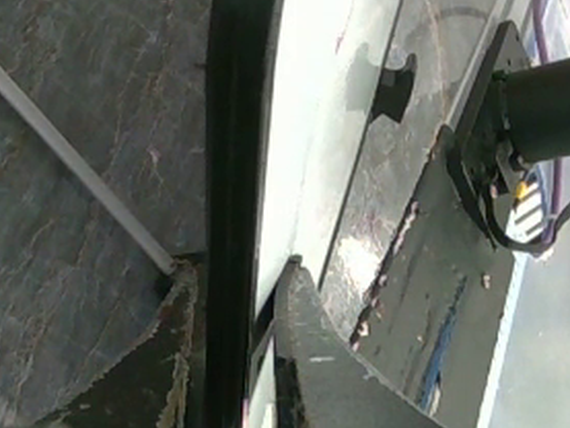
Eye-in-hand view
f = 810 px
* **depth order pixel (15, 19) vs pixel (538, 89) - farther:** pixel (538, 89)
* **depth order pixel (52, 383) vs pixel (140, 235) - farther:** pixel (140, 235)
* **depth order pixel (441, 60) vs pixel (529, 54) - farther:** pixel (529, 54)
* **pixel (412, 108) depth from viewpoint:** 44.4 centimeters
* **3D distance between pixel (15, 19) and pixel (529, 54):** 53.1 centimeters
